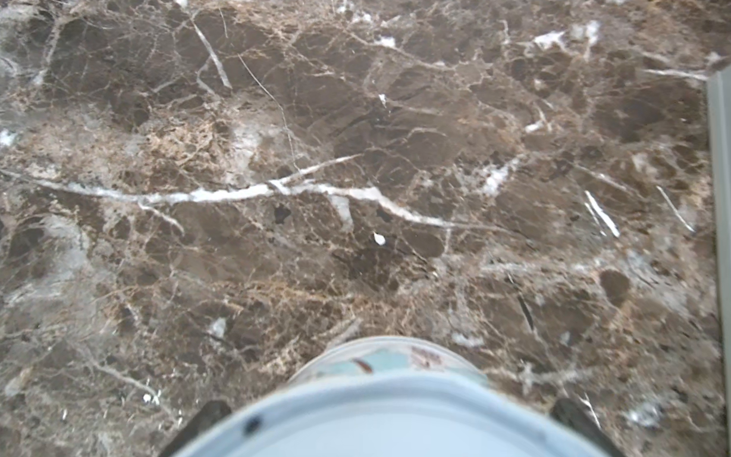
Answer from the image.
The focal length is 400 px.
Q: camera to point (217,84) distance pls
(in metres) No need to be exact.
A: 0.21 m.
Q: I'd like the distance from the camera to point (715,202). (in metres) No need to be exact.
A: Maybe 0.21 m.
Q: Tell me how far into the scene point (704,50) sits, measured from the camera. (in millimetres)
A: I'd estimate 226 mm.
